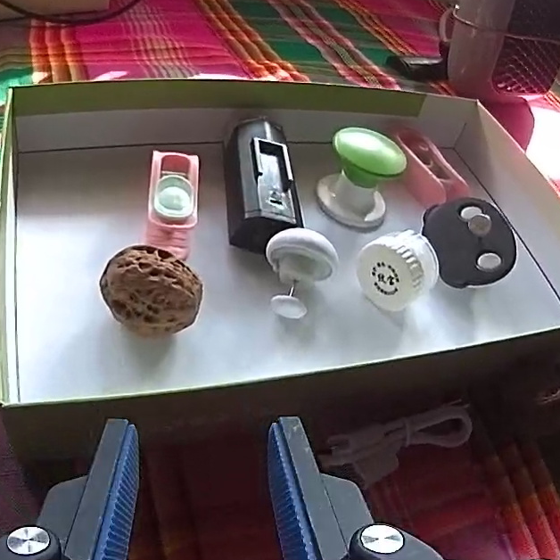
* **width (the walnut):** 31 millimeters
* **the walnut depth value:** 161 millimeters
